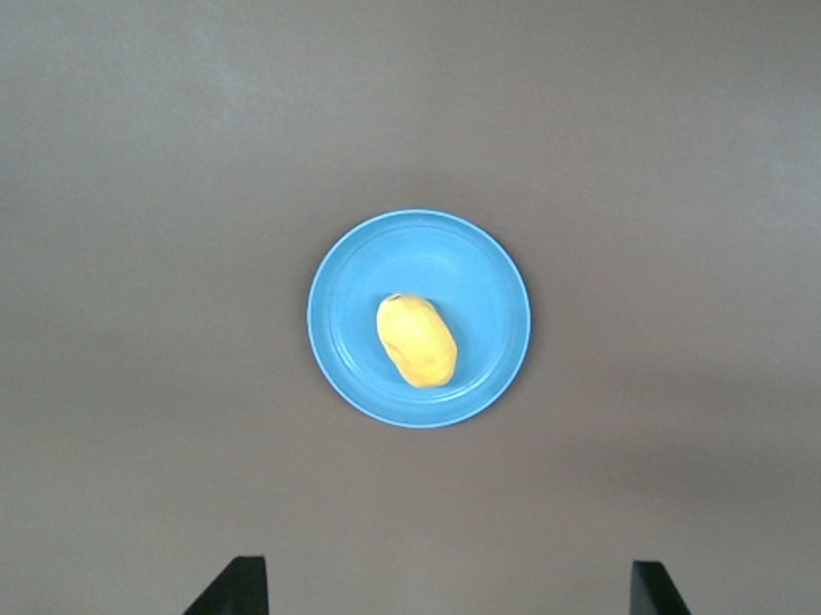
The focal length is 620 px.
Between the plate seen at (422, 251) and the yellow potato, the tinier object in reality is the yellow potato.
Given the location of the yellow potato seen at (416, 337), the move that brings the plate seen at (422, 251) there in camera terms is 0.1 cm left, 7.8 cm down and 3.4 cm back.
